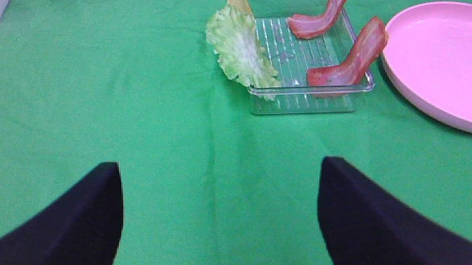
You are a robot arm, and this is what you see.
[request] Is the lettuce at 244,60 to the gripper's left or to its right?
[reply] right
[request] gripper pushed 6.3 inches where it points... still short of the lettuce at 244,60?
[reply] yes
